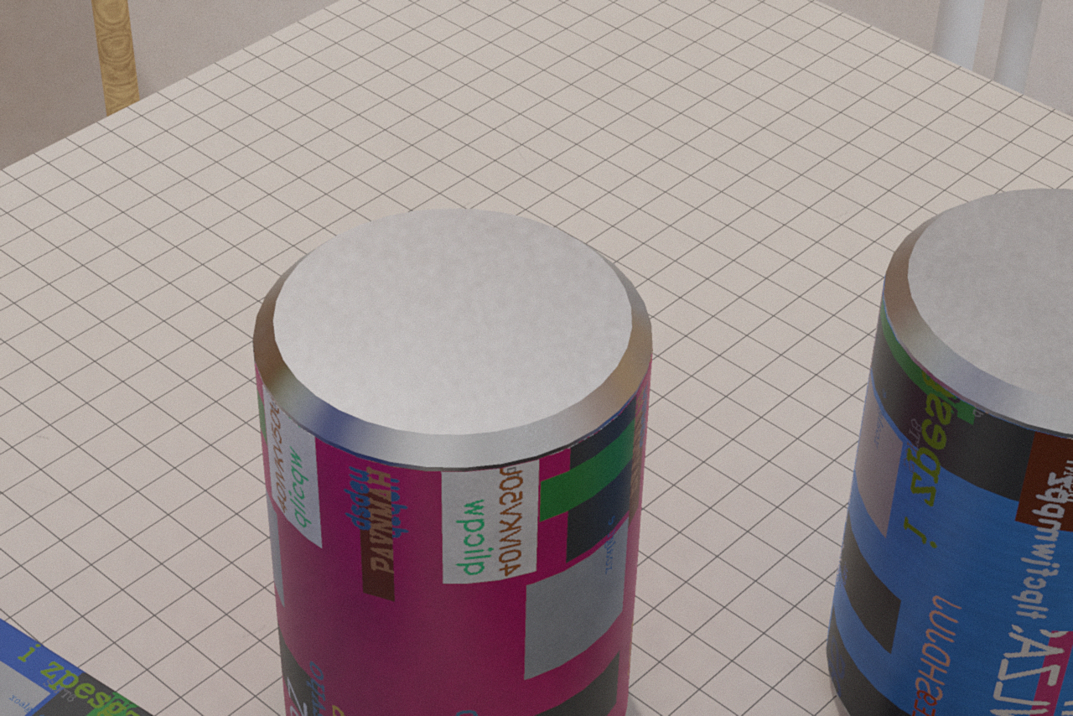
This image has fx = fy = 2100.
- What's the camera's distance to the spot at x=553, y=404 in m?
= 0.369
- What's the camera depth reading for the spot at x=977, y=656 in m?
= 0.413
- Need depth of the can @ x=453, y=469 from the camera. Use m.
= 0.362
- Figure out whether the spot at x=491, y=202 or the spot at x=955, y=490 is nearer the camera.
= spot at x=955, y=490
